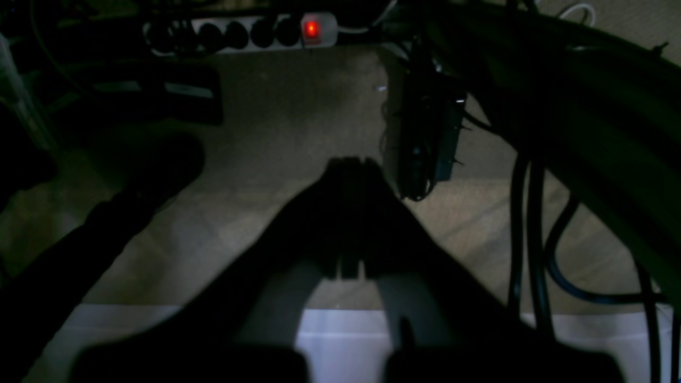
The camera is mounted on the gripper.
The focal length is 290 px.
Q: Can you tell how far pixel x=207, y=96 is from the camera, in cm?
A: Looks like 54.7 centimetres.
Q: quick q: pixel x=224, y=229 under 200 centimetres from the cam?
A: yes
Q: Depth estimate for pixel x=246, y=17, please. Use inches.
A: Approximately 16.6 inches.
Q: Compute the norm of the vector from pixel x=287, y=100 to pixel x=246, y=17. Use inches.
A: roughly 6.4 inches
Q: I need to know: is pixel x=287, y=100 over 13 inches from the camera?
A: yes
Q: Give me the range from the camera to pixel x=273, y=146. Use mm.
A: Around 621 millimetres.
